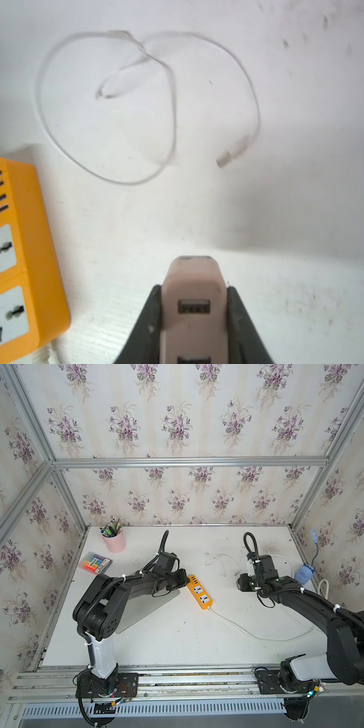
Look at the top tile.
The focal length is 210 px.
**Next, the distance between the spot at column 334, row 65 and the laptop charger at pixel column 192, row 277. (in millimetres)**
240 mm

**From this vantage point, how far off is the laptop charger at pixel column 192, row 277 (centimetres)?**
8 cm

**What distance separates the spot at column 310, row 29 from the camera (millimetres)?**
212 mm

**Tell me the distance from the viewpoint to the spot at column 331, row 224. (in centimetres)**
18 cm

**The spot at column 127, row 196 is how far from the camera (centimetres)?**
21 cm

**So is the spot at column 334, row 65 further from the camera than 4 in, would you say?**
yes

